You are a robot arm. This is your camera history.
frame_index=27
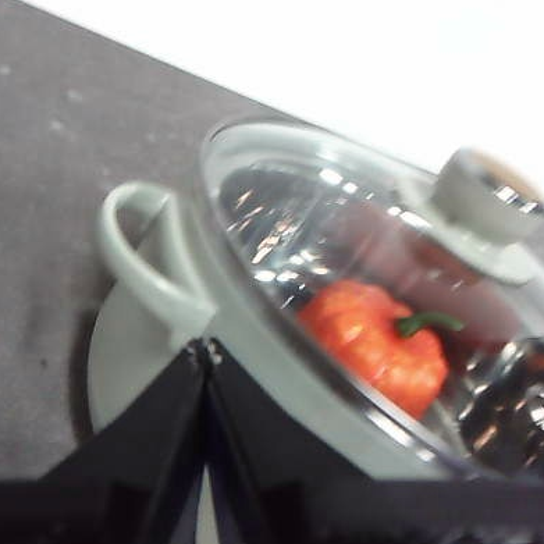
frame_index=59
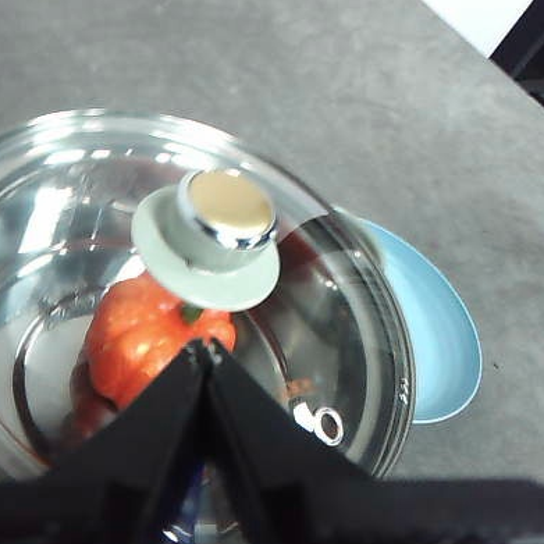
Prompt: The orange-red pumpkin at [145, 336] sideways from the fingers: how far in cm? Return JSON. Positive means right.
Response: {"right_cm": -2.9}

